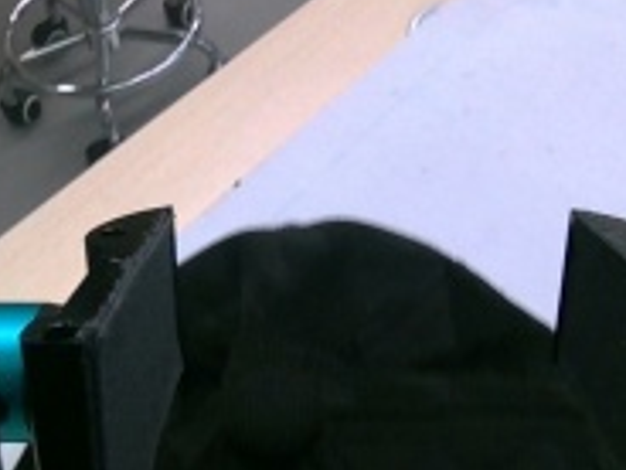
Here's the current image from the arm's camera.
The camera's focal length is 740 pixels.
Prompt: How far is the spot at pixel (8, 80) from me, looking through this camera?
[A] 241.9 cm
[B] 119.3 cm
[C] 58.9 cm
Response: [B]

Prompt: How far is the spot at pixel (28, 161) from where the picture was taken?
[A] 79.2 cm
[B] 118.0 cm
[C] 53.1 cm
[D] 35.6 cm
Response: [B]

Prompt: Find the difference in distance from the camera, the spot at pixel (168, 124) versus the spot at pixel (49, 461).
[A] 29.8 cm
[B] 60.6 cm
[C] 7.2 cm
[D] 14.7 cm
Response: [A]

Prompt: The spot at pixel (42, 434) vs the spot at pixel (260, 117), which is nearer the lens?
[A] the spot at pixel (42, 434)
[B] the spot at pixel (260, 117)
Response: [A]

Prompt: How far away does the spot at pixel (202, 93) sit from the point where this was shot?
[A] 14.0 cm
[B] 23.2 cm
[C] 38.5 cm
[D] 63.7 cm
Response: [C]

